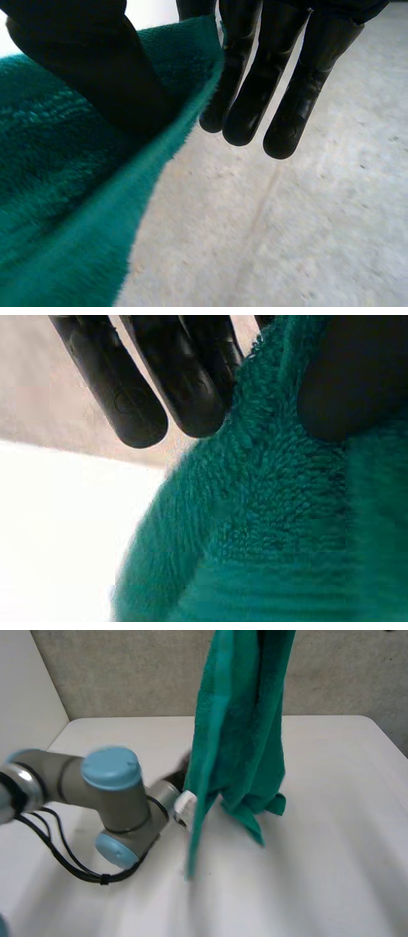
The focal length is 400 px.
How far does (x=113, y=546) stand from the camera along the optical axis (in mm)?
431

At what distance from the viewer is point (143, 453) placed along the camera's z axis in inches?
27.98

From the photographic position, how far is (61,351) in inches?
23.15

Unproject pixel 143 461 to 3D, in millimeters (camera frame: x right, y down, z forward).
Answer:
(-103, -14, 715)

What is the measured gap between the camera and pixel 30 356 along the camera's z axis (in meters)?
0.569

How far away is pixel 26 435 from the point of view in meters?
0.602

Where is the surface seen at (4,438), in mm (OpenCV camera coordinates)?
(-274, -43, 587)

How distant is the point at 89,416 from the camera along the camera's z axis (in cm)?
64.1

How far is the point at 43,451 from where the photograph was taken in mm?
603

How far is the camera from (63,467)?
565 millimetres

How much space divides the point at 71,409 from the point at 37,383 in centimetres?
6.0

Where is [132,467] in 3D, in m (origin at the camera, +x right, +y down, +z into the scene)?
(-0.116, -0.002, 0.681)

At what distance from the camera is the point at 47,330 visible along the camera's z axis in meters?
0.569
